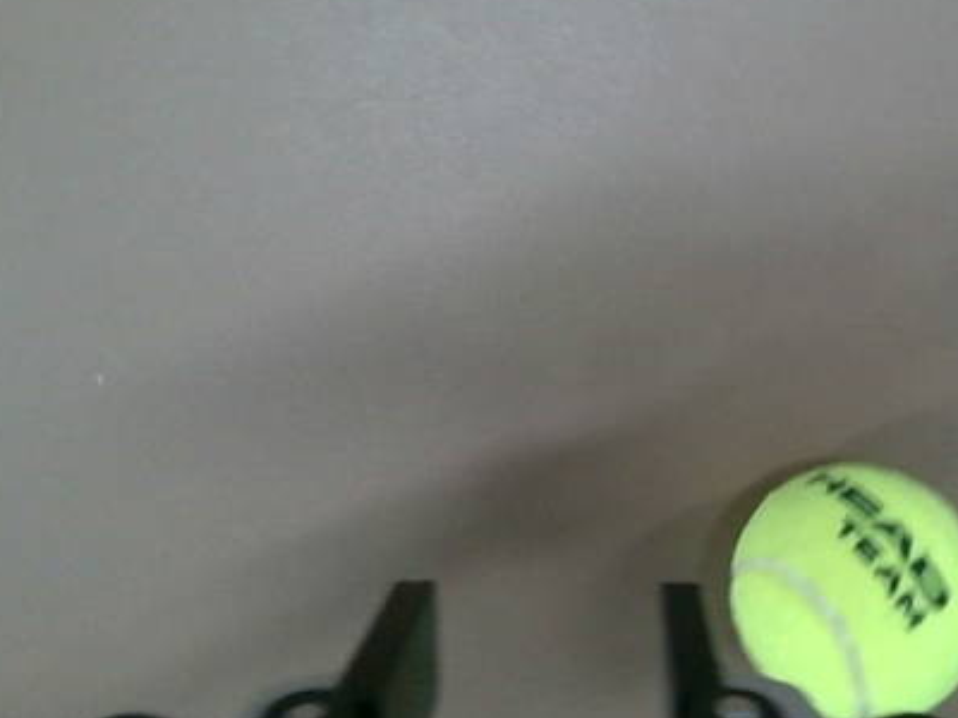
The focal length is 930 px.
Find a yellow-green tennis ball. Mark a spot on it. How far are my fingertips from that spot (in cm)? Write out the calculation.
Where the fingertips would meet: at (545, 631), depth ≈ 16.4 cm
Yellow-green tennis ball: at (861, 604), depth ≈ 22.0 cm
Ahead = object depth - fingertip depth = 22.0 - 16.4 = 5.6 cm
Right of the fingertips ≈ 7.2 cm
Down from the fingertips ≈ 1.5 cm
Straight-line distance = √(ahead² + right² + down²) = √(5.6² + 7.2² + 1.5²) = 9.2 cm
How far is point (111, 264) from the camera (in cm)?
25.4
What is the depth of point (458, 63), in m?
0.253
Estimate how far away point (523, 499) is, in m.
0.270
